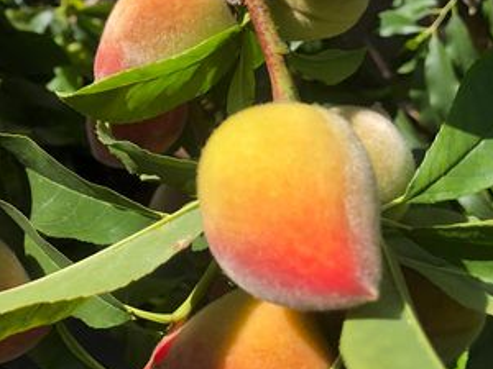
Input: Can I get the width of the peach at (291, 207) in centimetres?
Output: Approximately 5.5cm.
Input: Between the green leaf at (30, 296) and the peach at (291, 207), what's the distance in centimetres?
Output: They're about 8.2cm apart.
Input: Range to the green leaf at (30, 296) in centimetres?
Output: About 45.1cm.
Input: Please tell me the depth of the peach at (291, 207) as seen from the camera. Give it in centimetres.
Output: Roughly 41.3cm.
